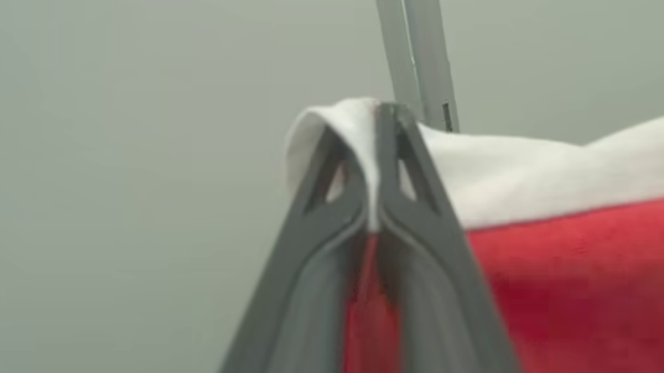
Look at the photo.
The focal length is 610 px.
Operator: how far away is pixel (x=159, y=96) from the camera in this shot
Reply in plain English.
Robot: Looking through the camera, pixel (x=159, y=96) is about 22.8 in away.
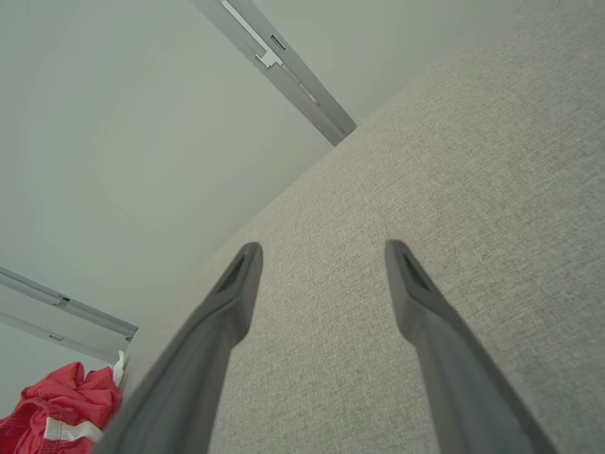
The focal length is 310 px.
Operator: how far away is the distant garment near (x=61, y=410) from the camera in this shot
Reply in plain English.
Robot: Looking through the camera, the distant garment near (x=61, y=410) is about 15.6 in away.
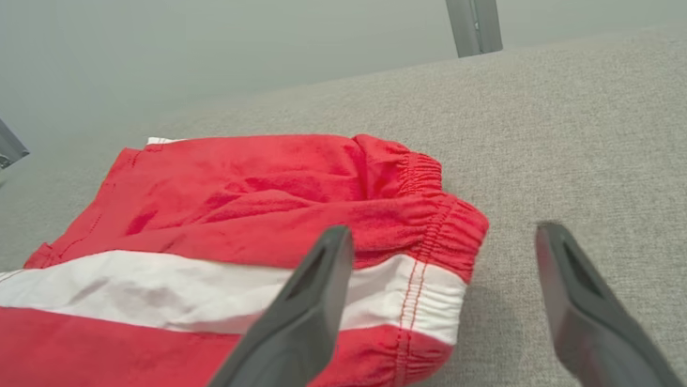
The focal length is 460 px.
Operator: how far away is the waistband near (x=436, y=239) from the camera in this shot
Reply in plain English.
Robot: Looking through the camera, the waistband near (x=436, y=239) is about 5.9 in away.
